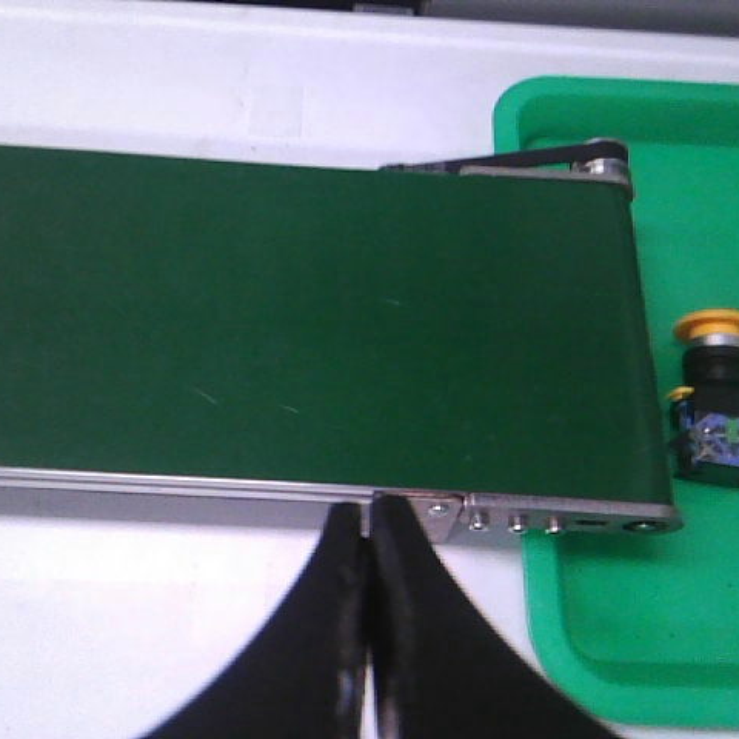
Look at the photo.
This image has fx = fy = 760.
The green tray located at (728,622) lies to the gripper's right.
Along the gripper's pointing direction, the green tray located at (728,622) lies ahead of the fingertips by 17 cm.
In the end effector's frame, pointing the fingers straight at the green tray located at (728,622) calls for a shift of 15 cm to the right and 15 cm down.
